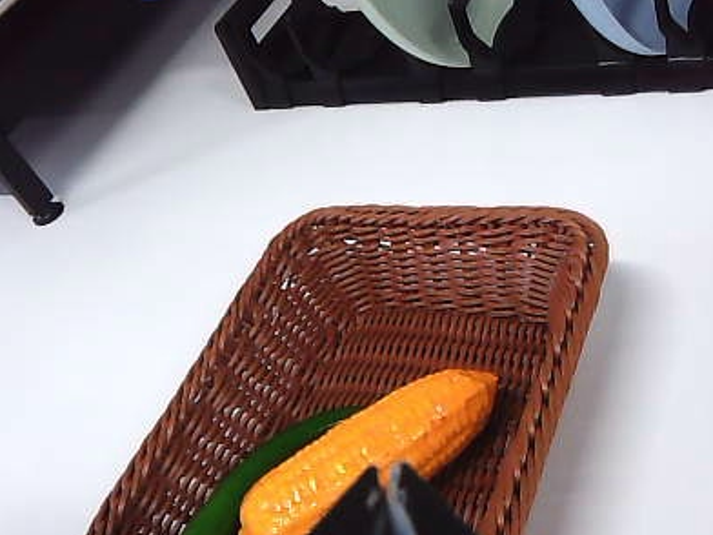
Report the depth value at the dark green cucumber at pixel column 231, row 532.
36.8 cm
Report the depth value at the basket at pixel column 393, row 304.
48.0 cm
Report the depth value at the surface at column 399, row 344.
45.9 cm
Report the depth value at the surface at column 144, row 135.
77.2 cm
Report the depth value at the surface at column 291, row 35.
69.3 cm
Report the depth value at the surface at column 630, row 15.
53.9 cm
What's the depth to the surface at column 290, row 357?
46.0 cm
